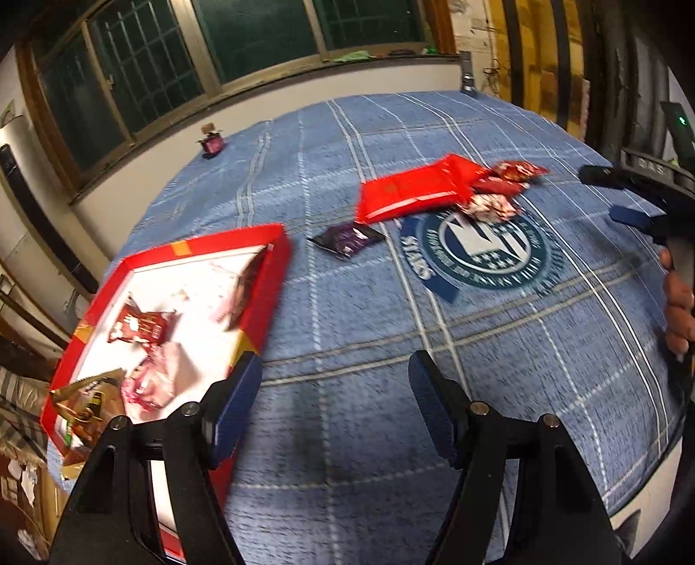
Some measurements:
The camera depth at the surface at (286, 248) is 24 centimetres.
The distance from the camera to the large red pouch @ (413, 191) is 23 centimetres.
Looking through the camera, the surface at (515, 221) is about 21 centimetres away.
Along the camera's viewing axis, the dark purple packet @ (348, 238) is 22 centimetres out.
The range from the camera to the red-rimmed tray @ (278, 261) is 22 centimetres.
